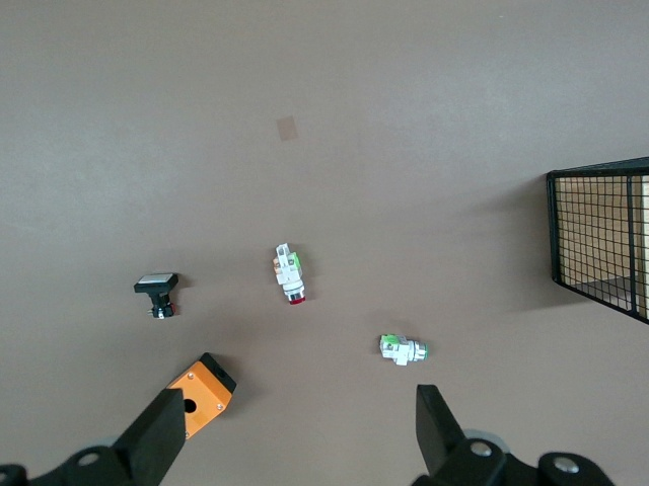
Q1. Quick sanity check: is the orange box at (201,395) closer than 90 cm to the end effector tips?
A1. Yes.

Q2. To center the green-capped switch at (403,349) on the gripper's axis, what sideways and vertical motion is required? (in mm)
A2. Right by 113 mm, down by 111 mm.

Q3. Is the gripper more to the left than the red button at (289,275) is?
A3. No.

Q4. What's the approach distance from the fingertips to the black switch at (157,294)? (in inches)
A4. 14.7 in.

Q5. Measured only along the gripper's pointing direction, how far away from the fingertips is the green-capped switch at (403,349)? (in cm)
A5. 36.7 cm.

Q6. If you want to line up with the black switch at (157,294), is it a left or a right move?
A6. Left.

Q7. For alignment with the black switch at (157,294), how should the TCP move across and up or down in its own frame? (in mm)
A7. Left by 225 mm, down by 35 mm.

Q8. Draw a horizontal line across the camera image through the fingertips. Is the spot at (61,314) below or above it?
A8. Above.

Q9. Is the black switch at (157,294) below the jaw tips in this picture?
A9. No.

